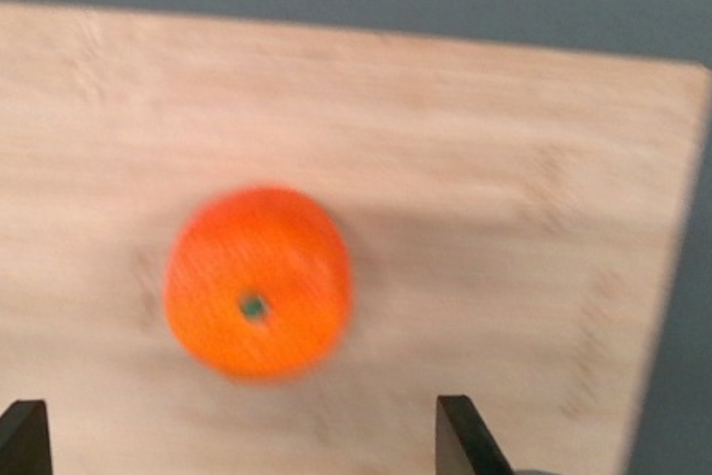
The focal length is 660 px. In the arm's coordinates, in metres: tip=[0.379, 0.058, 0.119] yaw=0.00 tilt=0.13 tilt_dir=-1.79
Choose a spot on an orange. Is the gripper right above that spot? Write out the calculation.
Orange: pixel (256, 289)
Spot straight below the gripper: (260, 342)
Error right in the picture ~ -0.001 m
Error up in the picture ~ 0.018 m
Picture right, in the arm's axes = (cos(yaw), sin(yaw)) = (cos(0.00), sin(0.00)) = (1.000, 0.000)
Picture up, in the arm's axes = (-sin(yaw), cos(yaw)) = (0.000, 1.000)
Move = error right * picture right + error up * picture up = -0.001 * (1.000, 0.000) + 0.018 * (0.000, 1.000) = (-0.001, 0.018) m
Goal = tip + move = (0.379, 0.058) + (-0.001, 0.018) = (0.378, 0.076) m
Distance to move = sqrt((-0.001)**2 + 0.018**2) = 0.018 m
Lined up (within 0.02 m)? 0.018 < 0.02, so yes
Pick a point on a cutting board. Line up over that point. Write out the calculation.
Cutting board: pixel (504, 187)
Spot straight below the gripper: (260, 342)
Error right in the picture ~ 0.094 m
Error up in the picture ~ 0.040 m
Picture right, in the arm's axes = (cos(yaw), sin(yaw)) = (cos(0.00), sin(0.00)) = (1.000, 0.000)
Picture up, in the arm's axes = (-sin(yaw), cos(yaw)) = (0.000, 1.000)
Move = error right * picture right + error up * picture up = 0.094 * (1.000, 0.000) + 0.040 * (0.000, 1.000) = (0.094, 0.040) m
Goal = tip + move = (0.379, 0.058) + (0.094, 0.040) = (0.473, 0.098) m
Distance to move = sqrt(0.094**2 + 0.040**2) = 0.102 m
Lined up before moving (within 0.02 m)? 0.102 >= 0.02, so no
